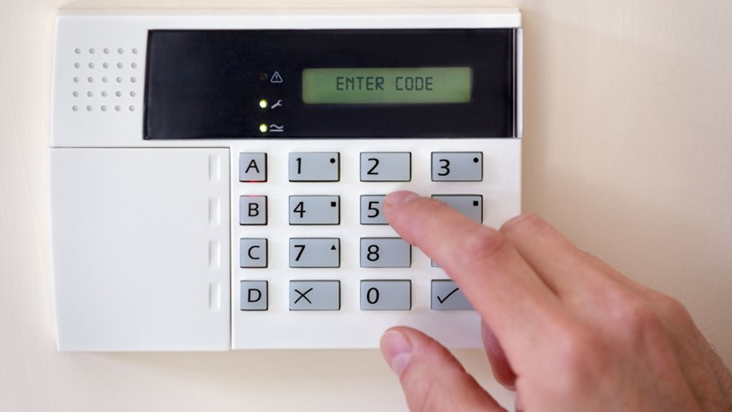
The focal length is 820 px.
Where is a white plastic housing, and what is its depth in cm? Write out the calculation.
Position in the image: (194, 189)
Edges: (54, 196), (519, 211)
Size in the image = sqrt((519 - 54)^2 + (211 - 196)^2) = 465 px
Physical size: about 14.8 cm
Distance = focal length * physical size / size in the image = 820 * 14.8 / 465 = 26.1 cm
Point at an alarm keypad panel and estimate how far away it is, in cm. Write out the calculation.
Position in the image: (274, 175)
Edges: (54, 218), (519, 124)
Size in the image = sqrt((519 - 54)^2 + (218 - 124)^2) = 474 px
Physical size: about 15.1 cm
Distance = focal length * physical size / size in the image = 820 * 15.1 / 474 = 26.1 cm
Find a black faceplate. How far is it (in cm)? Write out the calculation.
Position in the image: (239, 83)
Edges: (147, 86), (514, 80)
Size in the image = sqrt((514 - 147)^2 + (86 - 80)^2) = 367 px
Physical size: about 11.7 cm
Distance = focal length * physical size / size in the image = 820 * 11.7 / 367 = 26.1 cm
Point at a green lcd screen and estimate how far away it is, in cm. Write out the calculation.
Position in the image: (387, 86)
Edges: (302, 87), (472, 84)
Size in the image = sqrt((472 - 302)^2 + (87 - 84)^2) = 170 px
Physical size: about 5.4 cm
Distance = focal length * physical size / size in the image = 820 * 5.4 / 170 = 26.0 cm
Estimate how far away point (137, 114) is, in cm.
26.1
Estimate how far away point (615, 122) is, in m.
0.270
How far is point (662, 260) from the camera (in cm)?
27.3
